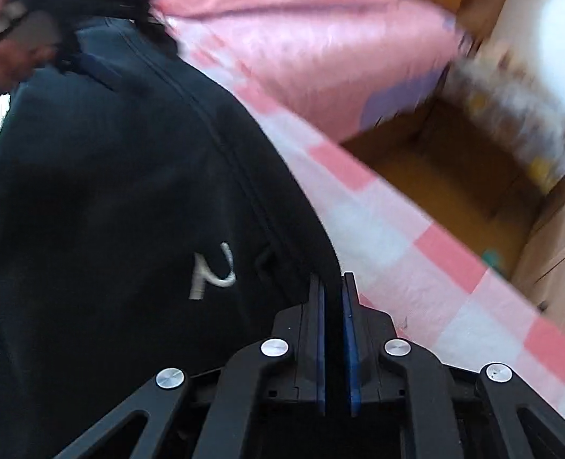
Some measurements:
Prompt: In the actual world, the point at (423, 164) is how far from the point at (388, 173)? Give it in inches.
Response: approximately 7.8 inches

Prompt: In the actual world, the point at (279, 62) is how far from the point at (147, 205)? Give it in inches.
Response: approximately 19.2 inches

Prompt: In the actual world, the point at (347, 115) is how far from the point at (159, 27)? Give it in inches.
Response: approximately 25.2 inches

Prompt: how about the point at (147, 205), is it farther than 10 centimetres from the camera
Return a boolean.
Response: true

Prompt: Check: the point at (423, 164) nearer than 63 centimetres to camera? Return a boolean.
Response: false

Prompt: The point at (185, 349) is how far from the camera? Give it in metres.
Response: approximately 0.141 metres

